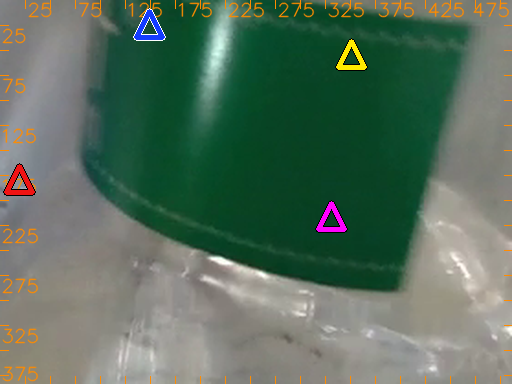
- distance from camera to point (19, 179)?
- 12 cm
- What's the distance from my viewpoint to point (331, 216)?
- 7 cm
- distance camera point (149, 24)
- 7 cm
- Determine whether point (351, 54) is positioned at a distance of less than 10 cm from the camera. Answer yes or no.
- yes
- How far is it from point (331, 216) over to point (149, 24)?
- 3 cm
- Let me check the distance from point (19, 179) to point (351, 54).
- 7 cm
